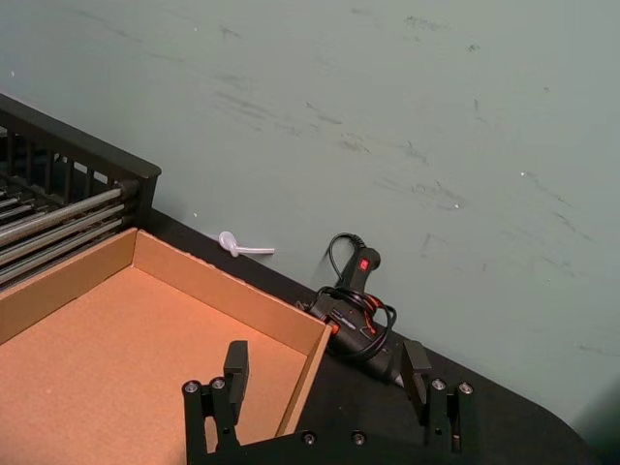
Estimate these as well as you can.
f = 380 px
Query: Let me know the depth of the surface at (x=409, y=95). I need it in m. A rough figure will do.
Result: 0.34m.
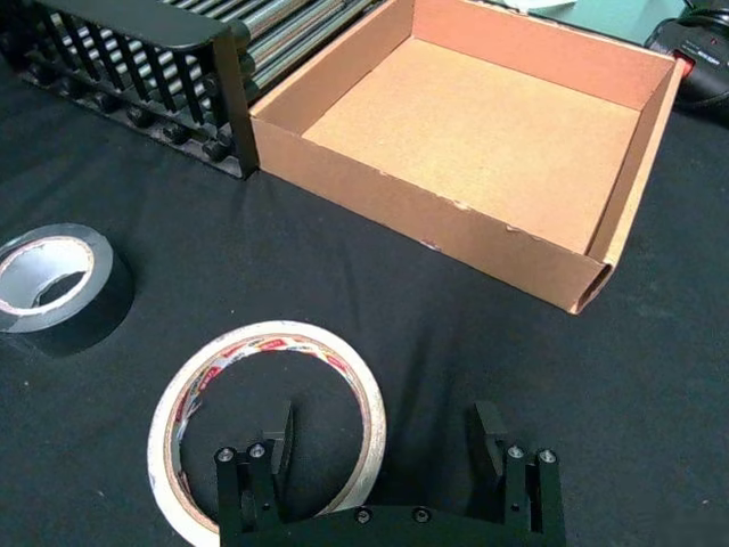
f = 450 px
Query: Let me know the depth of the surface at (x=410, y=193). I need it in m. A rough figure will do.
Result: 0.22m.
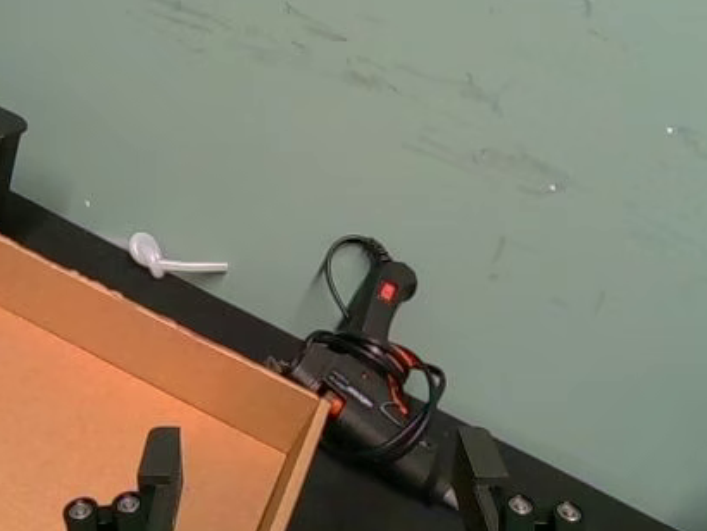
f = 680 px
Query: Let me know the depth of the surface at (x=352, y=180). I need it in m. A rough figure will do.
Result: 0.40m.
